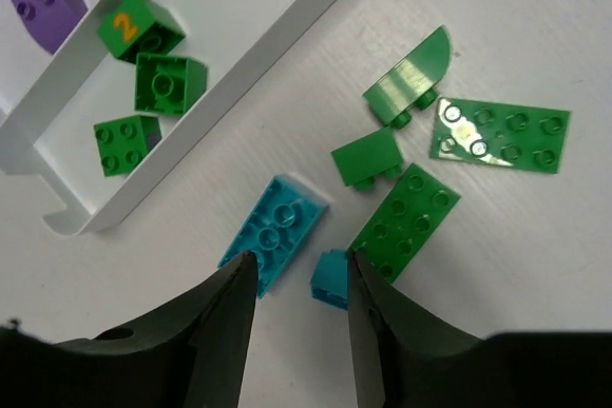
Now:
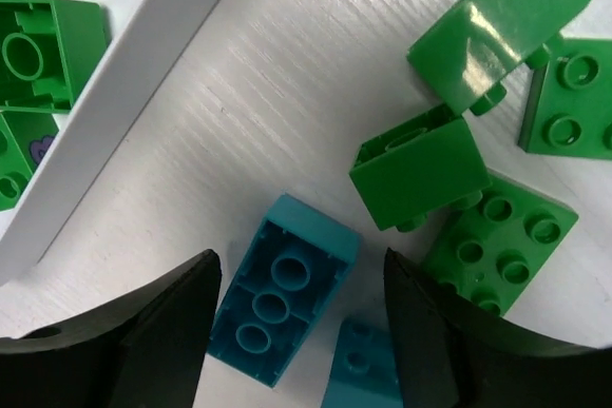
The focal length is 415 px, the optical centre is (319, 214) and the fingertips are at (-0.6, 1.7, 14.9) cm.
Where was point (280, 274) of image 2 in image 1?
[277, 216]
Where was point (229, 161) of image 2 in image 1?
[261, 158]
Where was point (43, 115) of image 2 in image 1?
[156, 121]
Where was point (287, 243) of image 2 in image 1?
[284, 195]
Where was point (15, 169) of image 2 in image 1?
[137, 148]
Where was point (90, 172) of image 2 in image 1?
[175, 158]
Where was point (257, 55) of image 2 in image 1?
[286, 98]
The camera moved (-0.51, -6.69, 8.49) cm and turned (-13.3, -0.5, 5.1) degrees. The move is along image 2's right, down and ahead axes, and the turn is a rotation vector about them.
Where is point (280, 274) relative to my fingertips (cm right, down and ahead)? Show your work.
Match in image 1: (277, 216)
Lens distortion: small
Corrected for the turn = (277, 216) rotated by (13.3, 0.5, -5.1) degrees = (276, 122)
Shift in y = 122 - 274 = -152 px
Pixels from centre = 122 - 214 = -92 px
Depth = (focal length * move down - pixels from centre * move ahead) / shift = (415 * (-6.69) - (-92) * 8.49) / (-152) = (-2776.35 - (-781.08)) / (-152) = -1995.27 / (-152) = 13.1 cm
Right of the camera = (x - centre x) * depth / focal length = (280 - 319) * 13.1 / 415 = -1.2 cm
Down from the camera = (y - centre y) * depth / focal length = (274 - 214) * 13.1 / 415 = 1.9 cm
From the fingertips = (right, down, depth) - fingertips = (-1.2, 1.9, 13.1) - (-0.6, 1.7, 14.9) = (-0.6, 0.2, -1.8) cm
Between the fingers? maybe
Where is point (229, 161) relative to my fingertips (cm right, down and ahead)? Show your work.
Match in image 1: (261, 158)
Lens distortion: small
Corrected for the turn = (261, 158) rotated by (13.3, 0.5, -5.1) degrees = (252, 61)
Shift in y = 61 - 161 = -100 px
Pixels from centre = 61 - 214 = -153 px
Depth = (focal length * move down - pixels from centre * move ahead) / shift = (415 * (-6.69) - (-153) * 8.49) / (-100) = (-2776.35 - (-1298.97)) / (-100) = -1477.38 / (-100) = 14.8 cm
Right of the camera = (x - centre x) * depth / focal length = (229 - 319) * 14.8 / 415 = -3.2 cm
Down from the camera = (y - centre y) * depth / focal length = (161 - 214) * 14.8 / 415 = -1.9 cm
From the fingertips = (right, down, depth) - fingertips = (-3.2, -1.9, 14.8) - (-0.6, 1.7, 14.9) = (-2.6, -3.6, -0.1) cm
Between the fingers? no
